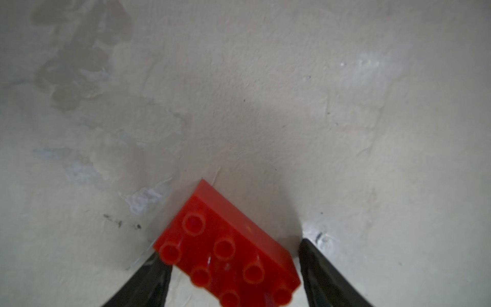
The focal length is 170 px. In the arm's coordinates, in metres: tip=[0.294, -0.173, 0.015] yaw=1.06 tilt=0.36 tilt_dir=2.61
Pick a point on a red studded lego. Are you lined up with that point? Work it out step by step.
Red studded lego: pixel (234, 261)
Spot straight below the gripper: (234, 247)
Offset right in the picture ≈ 0.000 m
Offset up in the picture ≈ 0.007 m, ignoring height (the point only appears below the landing spot because of the viewpoint)
Picture right, in the arm's axes = (cos(yaw), sin(yaw)) = (cos(1.06), sin(1.06)) = (0.489, 0.872)
Picture up, in the arm's axes = (-sin(yaw), cos(yaw)) = (-0.872, 0.489)
Move = offset right * picture right + offset up * picture up = 0.000 * (0.489, 0.872) + 0.007 * (-0.872, 0.489) = (-0.006, 0.003) m
Target = tip + move = (0.294, -0.173) + (-0.006, 0.003) = (0.288, -0.170) m
Length of the move = sqrt((-0.006)^2 + 0.003^2) = 0.007 m
Lined up (within 0.02 m)? 0.007 < 0.02, so yes
